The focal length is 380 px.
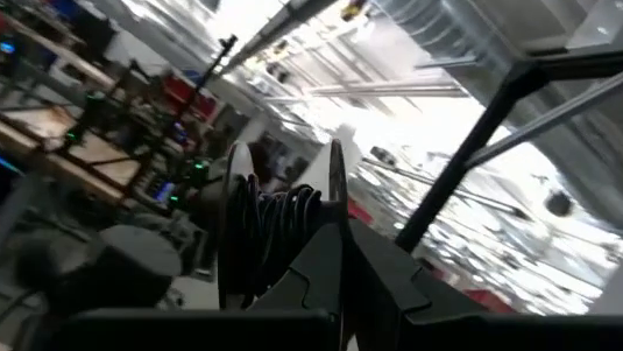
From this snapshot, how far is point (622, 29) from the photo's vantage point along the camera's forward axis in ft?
5.140

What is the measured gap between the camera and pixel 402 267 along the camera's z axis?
74 mm

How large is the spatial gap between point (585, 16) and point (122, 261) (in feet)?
8.823

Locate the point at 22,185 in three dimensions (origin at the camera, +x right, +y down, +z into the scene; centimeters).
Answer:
(-150.6, 5.5, 191.5)

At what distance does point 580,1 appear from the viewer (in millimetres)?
2007

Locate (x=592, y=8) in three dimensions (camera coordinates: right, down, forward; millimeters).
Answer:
(1495, -887, 2006)

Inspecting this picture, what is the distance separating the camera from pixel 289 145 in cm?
535.1

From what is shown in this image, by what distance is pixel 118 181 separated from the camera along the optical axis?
2035mm

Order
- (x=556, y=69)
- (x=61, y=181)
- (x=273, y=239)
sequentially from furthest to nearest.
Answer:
(x=61, y=181), (x=556, y=69), (x=273, y=239)

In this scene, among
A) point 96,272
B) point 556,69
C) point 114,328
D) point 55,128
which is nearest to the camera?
point 114,328

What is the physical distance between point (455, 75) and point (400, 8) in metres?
0.718

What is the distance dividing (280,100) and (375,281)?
537.1 centimetres

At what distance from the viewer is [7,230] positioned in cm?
191.1

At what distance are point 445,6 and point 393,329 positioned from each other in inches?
111.01

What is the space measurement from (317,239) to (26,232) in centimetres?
297.8

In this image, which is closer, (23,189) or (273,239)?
(273,239)

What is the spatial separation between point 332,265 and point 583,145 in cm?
366.2

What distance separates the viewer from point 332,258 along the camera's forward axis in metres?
0.079

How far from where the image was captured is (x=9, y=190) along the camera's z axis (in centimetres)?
191.4

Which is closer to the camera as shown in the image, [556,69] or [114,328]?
[114,328]

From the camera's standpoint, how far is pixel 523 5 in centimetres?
248.0

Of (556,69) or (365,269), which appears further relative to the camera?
(556,69)

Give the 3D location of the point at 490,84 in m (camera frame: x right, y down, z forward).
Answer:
(1.325, -0.671, 2.791)
